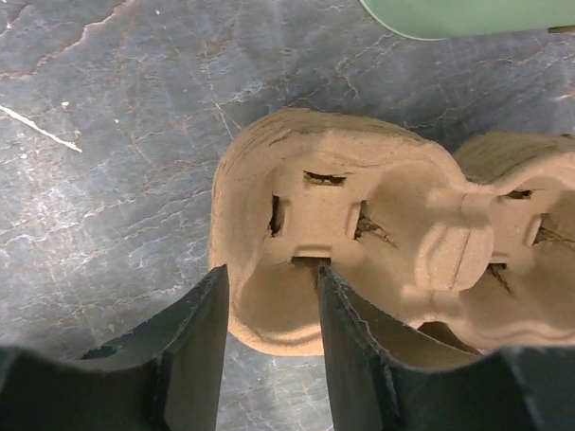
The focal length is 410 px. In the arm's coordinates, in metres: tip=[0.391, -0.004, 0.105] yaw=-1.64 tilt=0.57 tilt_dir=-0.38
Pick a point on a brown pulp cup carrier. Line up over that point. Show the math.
Brown pulp cup carrier: at (470, 239)
Where the gripper would land: (265, 256)
Offset right in the picture ≈ 0.089 m
Offset up in the picture ≈ 0.002 m
Picture right, in the arm's axes = (cos(yaw), sin(yaw)) = (cos(-1.64), sin(-1.64)) = (-0.069, -0.998)
Picture up, in the arm's axes = (-sin(yaw), cos(yaw)) = (0.998, -0.069)
Move = offset right × picture right + offset up × picture up = 0.089 × (-0.069, -0.998) + 0.002 × (0.998, -0.069) = (-0.004, -0.089) m
Target = tip + move = (0.391, -0.004) + (-0.004, -0.089) = (0.387, -0.093) m
Distance to move = √((-0.004)² + (-0.089)²) = 0.089 m
Lined up already (within 0.02 m)? 0.089 ≥ 0.02, so no
